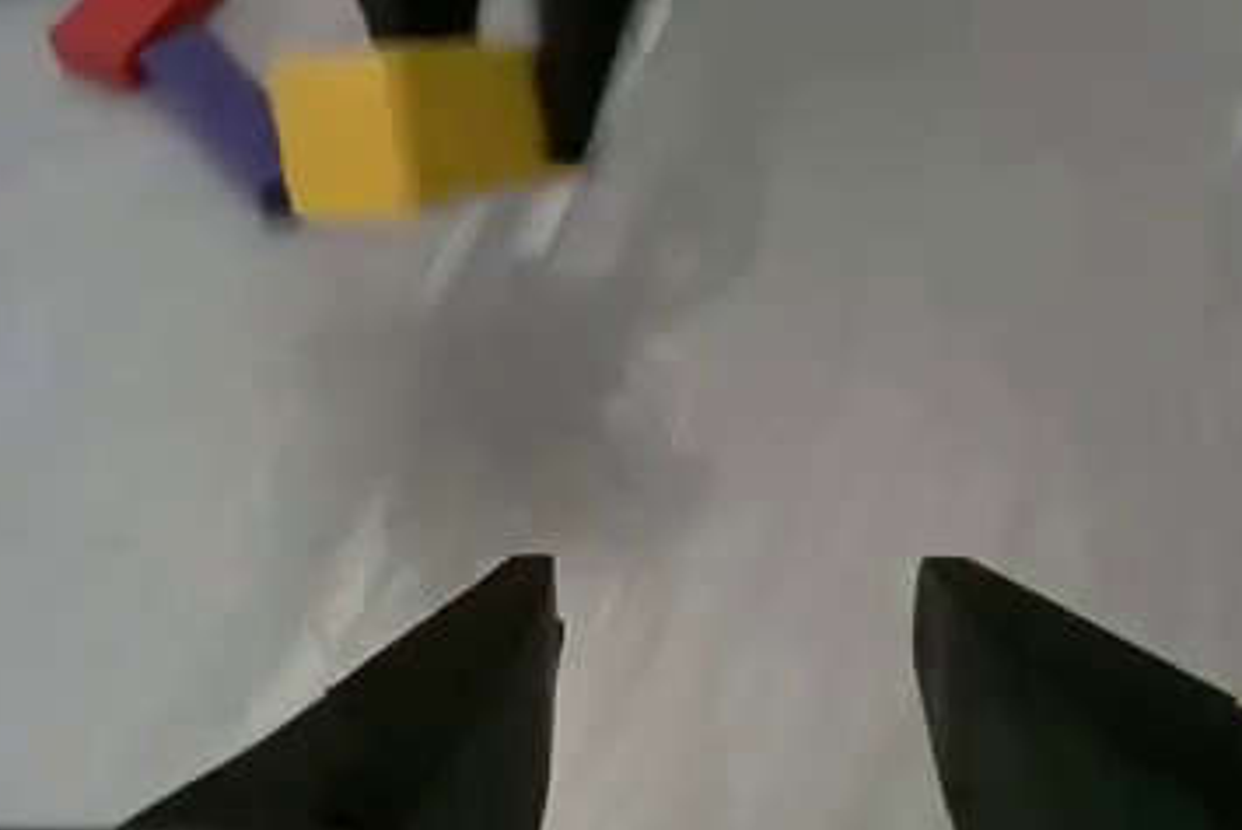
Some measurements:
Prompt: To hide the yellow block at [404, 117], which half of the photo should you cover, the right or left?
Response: Left

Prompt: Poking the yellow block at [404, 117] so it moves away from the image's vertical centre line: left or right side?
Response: Right

